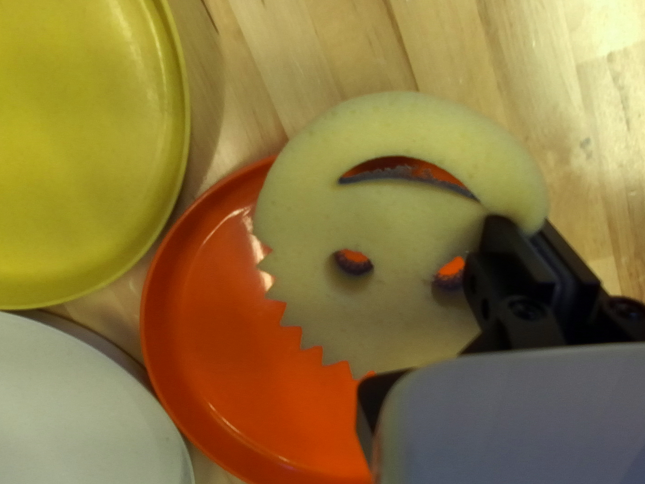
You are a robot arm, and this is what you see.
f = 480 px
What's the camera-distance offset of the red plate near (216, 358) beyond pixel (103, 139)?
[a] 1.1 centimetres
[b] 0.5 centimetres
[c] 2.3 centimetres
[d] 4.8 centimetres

[d] 4.8 centimetres

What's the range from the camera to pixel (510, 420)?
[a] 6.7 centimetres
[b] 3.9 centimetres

[a] 6.7 centimetres

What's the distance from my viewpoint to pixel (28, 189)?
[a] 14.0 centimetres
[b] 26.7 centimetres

[b] 26.7 centimetres

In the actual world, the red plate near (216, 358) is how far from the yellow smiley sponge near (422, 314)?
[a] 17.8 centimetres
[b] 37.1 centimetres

[a] 17.8 centimetres

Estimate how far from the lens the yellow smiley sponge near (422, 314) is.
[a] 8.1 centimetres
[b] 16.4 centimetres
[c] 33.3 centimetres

[b] 16.4 centimetres

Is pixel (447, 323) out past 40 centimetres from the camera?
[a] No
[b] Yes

[a] No

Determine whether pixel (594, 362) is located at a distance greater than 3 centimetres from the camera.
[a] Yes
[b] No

[a] Yes

